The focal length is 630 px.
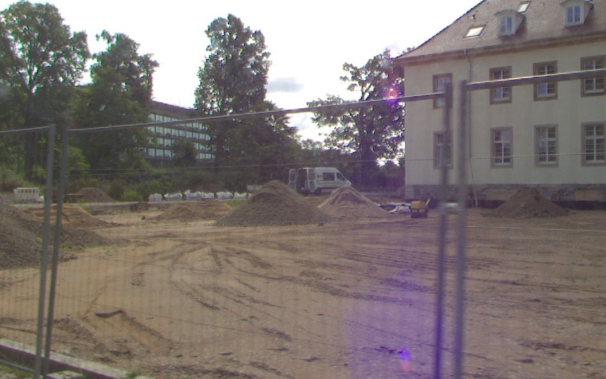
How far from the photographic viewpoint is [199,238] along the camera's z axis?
71.8ft

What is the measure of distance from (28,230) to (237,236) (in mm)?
6440

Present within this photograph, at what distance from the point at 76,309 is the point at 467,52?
3433cm

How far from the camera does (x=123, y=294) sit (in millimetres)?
11413

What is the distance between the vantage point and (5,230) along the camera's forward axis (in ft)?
53.8

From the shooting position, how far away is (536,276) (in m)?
12.0

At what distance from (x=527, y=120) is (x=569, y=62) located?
4.09 m

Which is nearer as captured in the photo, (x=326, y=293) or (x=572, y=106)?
(x=326, y=293)

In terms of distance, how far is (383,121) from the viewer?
252 feet

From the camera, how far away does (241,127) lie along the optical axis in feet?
246

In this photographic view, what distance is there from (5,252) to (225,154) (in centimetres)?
6521

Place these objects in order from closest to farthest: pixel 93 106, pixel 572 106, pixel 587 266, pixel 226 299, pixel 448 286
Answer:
pixel 226 299
pixel 448 286
pixel 587 266
pixel 572 106
pixel 93 106

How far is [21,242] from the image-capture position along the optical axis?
1630 cm

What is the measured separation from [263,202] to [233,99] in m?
51.4

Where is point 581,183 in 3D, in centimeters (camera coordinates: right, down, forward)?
(1639, -32, 3540)

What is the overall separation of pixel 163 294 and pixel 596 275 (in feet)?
27.0

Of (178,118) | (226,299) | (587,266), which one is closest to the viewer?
(178,118)

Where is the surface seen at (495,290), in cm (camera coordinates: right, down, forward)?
(335, 169, 1067)

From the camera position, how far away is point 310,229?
25.1m

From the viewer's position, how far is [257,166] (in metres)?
72.6

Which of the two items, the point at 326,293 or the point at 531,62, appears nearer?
the point at 326,293

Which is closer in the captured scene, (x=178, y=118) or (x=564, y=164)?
(x=178, y=118)

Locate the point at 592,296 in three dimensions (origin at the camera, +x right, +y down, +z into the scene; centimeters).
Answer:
(453, 162, 939)
